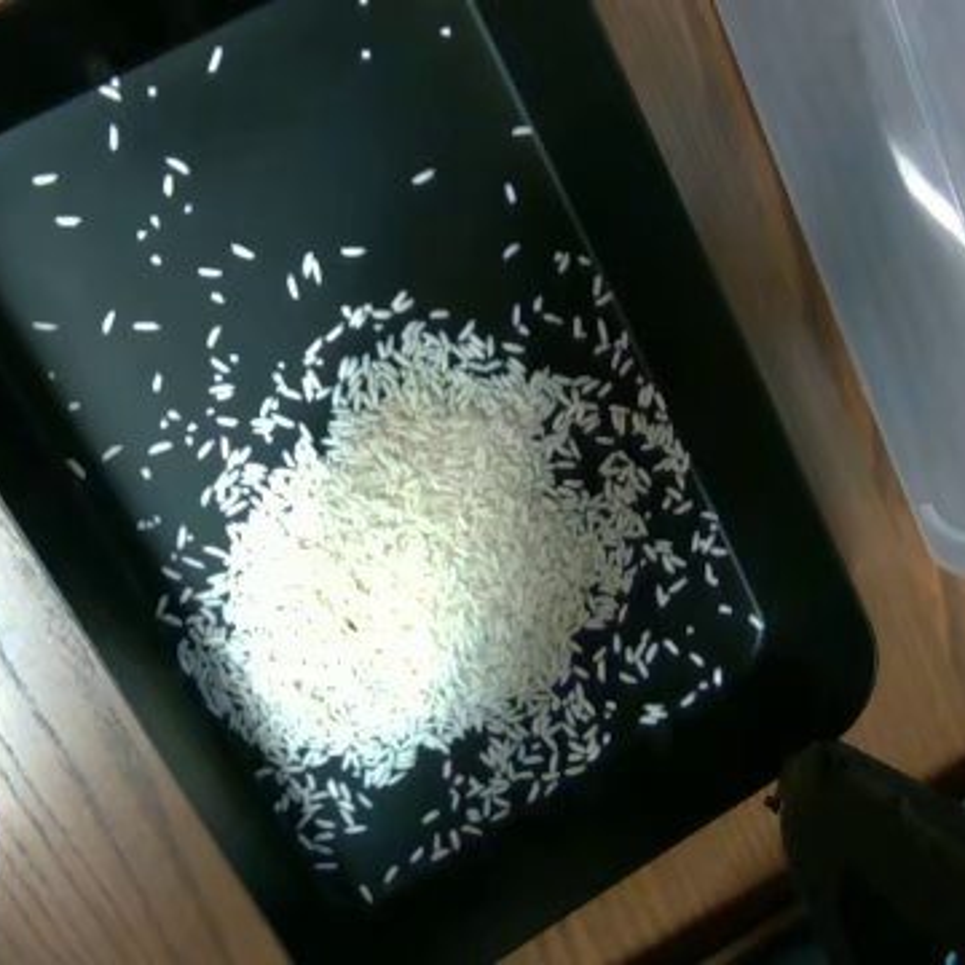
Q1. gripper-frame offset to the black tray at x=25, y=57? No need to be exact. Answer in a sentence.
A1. Using the gripper's own axes, the move from the fingertips to the black tray is 0.09 metres to the left, 0.07 metres up and 0.16 metres forward.

